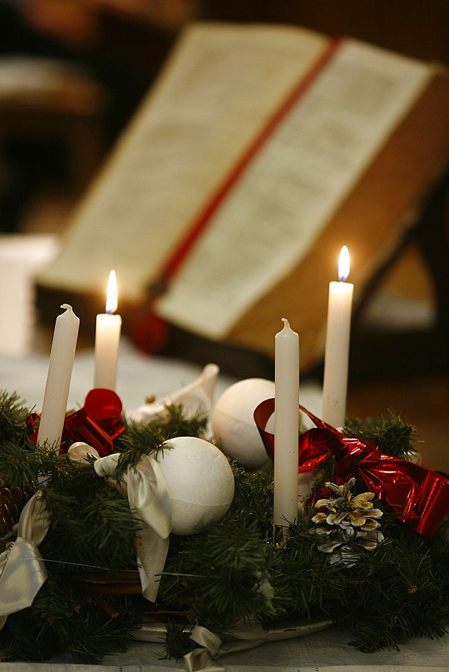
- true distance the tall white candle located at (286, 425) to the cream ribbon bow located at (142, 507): 14.1 centimetres.
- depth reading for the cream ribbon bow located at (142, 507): 101.8 centimetres.
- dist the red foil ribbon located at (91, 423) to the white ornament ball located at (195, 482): 14.4 centimetres.
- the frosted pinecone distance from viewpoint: 106.7 centimetres.
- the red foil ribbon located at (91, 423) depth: 114.4 centimetres.
